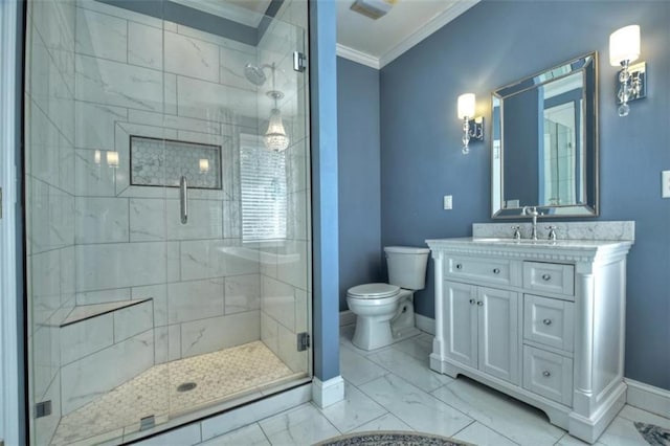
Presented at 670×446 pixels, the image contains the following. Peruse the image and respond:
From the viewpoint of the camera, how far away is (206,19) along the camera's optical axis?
84.0 inches

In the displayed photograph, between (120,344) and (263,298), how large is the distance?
0.89 metres

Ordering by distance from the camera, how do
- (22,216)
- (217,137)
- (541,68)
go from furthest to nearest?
(217,137)
(541,68)
(22,216)

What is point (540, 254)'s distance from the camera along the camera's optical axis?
4.46 ft

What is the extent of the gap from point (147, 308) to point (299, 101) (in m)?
1.64

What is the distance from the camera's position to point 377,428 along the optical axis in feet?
4.36

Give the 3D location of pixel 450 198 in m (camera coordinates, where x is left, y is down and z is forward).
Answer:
(-0.93, -0.20, 2.32)

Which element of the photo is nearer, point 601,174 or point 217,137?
point 601,174

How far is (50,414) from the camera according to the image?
1.18 m

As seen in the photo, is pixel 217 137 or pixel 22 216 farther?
pixel 217 137

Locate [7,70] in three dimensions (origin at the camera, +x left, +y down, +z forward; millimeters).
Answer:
(1077, -501, 952)

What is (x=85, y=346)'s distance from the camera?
1498mm

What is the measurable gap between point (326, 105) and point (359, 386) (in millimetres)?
1618

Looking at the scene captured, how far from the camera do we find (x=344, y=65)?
2770 millimetres

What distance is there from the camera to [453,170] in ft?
7.52

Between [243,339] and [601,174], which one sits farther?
[243,339]

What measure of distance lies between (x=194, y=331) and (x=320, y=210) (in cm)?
135

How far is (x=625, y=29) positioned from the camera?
134 centimetres

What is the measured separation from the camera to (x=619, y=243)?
1.32 metres

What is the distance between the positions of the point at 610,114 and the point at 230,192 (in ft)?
7.64

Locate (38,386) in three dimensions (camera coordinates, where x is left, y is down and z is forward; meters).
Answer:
(1.11, 0.61, 1.08)

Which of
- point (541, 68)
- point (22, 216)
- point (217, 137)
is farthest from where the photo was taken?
point (217, 137)

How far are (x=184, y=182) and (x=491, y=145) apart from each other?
216 centimetres
